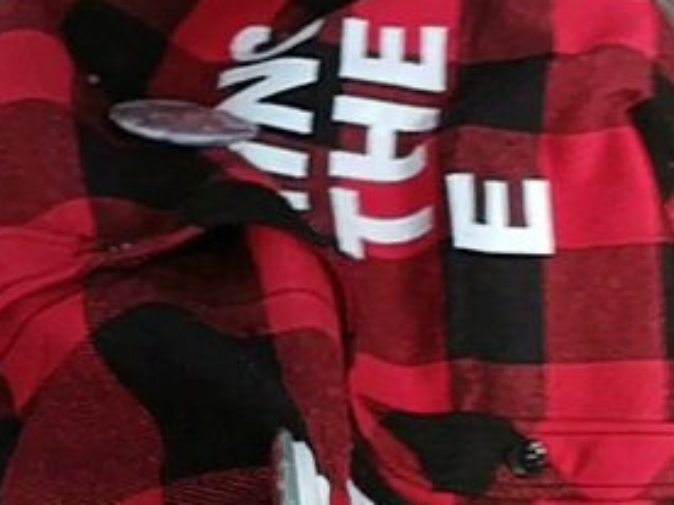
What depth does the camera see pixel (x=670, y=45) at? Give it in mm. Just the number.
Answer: 286
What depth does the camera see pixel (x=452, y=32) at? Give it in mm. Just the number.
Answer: 293
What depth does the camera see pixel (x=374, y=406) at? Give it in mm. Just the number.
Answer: 245
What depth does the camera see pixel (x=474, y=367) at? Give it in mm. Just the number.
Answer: 250
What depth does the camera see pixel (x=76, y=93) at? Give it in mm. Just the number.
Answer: 221
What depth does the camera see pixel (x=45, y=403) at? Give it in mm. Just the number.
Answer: 160
